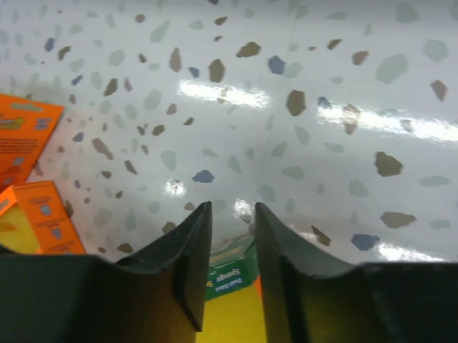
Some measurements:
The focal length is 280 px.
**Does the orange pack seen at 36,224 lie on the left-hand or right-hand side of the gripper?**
Left.

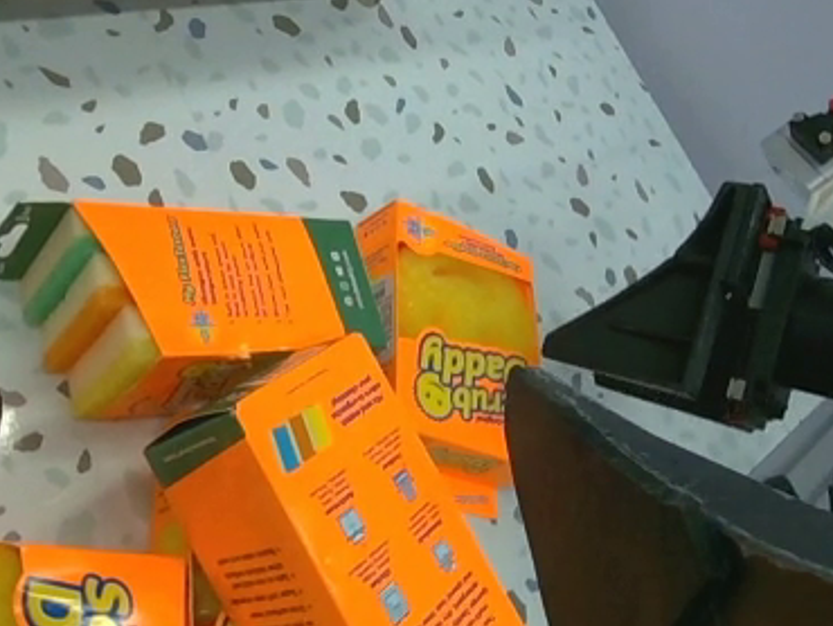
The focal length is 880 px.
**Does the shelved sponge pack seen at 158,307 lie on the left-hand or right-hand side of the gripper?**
Left.

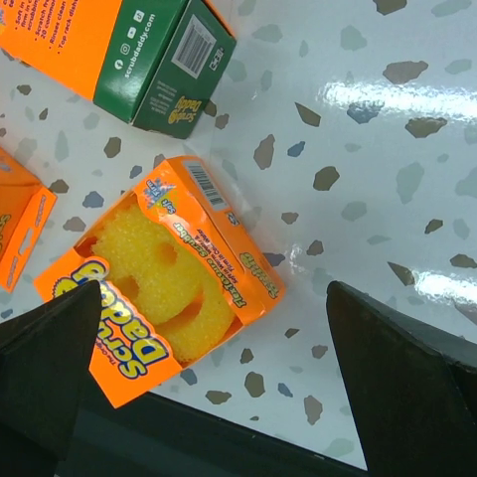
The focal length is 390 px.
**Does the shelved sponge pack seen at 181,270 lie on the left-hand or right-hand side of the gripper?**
Left.

